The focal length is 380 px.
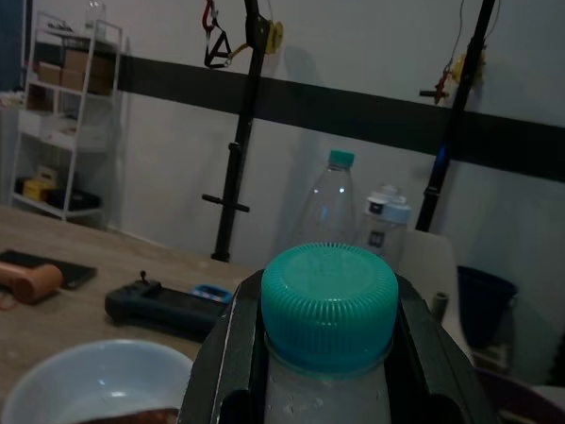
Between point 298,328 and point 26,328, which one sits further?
point 26,328

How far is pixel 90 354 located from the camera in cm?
38.2

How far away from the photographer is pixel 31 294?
0.53m

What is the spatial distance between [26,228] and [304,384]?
89.0 cm

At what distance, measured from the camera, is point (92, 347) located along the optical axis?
38.5cm

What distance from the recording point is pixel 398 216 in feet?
1.59

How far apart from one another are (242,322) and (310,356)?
0.048 ft

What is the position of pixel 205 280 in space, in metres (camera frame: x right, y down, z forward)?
(-0.144, 0.128, 0.714)

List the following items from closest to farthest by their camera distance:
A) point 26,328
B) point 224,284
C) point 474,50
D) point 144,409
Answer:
point 144,409, point 26,328, point 224,284, point 474,50

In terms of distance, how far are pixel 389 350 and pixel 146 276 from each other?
2.189ft

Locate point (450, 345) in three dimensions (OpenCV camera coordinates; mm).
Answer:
(31, 25, 70)

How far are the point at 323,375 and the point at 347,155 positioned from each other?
369mm

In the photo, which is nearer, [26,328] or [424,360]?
[424,360]

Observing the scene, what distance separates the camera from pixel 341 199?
43.2 centimetres

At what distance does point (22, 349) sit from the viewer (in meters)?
0.43

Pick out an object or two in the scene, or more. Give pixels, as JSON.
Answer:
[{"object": "teal-capped water bottle", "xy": [329, 366]}]

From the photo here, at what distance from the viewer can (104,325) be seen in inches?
20.07

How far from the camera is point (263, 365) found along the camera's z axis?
0.07 m
